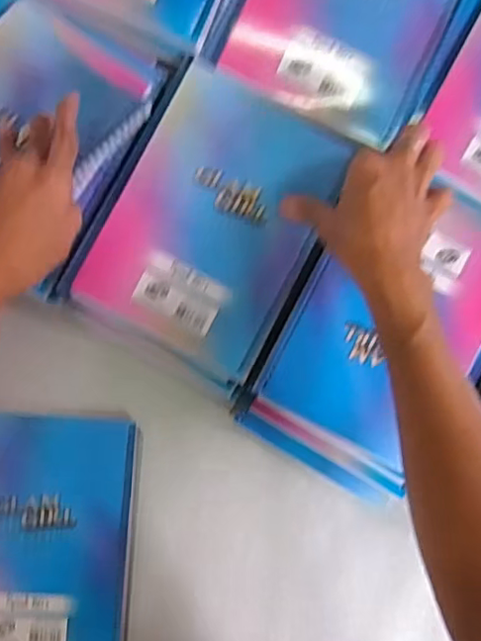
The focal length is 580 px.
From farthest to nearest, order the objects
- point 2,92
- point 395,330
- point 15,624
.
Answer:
point 2,92, point 15,624, point 395,330

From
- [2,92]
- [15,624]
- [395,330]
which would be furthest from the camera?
[2,92]

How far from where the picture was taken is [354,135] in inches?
18.94

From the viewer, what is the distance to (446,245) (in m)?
0.486

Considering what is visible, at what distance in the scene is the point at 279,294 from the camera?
1.516 ft

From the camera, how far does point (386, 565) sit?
0.467m

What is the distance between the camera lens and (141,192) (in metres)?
0.460

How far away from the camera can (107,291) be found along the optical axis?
446 millimetres

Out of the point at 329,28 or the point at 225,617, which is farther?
the point at 329,28

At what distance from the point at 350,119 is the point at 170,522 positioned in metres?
0.347

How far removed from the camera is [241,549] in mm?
457

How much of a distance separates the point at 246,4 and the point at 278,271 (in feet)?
0.683

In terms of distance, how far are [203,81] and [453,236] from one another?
22.9 cm

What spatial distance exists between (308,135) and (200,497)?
296mm

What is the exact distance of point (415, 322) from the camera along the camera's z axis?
0.355 metres

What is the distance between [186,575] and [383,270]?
0.281 m

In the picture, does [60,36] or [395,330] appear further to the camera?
[60,36]

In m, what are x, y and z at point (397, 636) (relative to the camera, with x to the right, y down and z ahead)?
(0.131, 0.266, 0.460)

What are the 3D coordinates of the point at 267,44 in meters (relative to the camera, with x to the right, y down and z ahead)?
(0.019, -0.208, 0.493)

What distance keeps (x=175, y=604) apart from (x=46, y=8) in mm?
470

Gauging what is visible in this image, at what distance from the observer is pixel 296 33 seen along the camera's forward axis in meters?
0.495

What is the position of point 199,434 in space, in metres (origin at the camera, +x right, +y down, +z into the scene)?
(-0.034, 0.095, 0.464)

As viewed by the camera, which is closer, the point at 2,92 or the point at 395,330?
the point at 395,330
